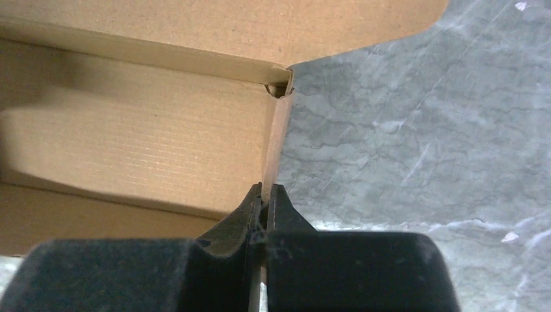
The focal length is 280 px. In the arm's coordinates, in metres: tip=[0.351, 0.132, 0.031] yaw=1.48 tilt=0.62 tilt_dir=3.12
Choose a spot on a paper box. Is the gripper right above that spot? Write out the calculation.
Paper box: at (146, 82)
Spot straight below the gripper: (273, 177)
Gap right in the picture ≈ -0.069 m
Gap up in the picture ≈ 0.056 m
Picture right, in the arm's axes = (cos(yaw), sin(yaw)) = (cos(1.48), sin(1.48)) = (0.091, 0.996)
Picture up, in the arm's axes = (-sin(yaw), cos(yaw)) = (-0.996, 0.091)
Move = gap right × picture right + gap up × picture up = -0.069 × (0.091, 0.996) + 0.056 × (-0.996, 0.091) = (-0.062, -0.064) m
Target = tip + move = (0.351, 0.132) + (-0.062, -0.064) = (0.289, 0.068) m
Distance to move = √((-0.062)² + (-0.064)²) = 0.089 m
Lined up (within 0.02 m)? 0.089 ≥ 0.02, so no
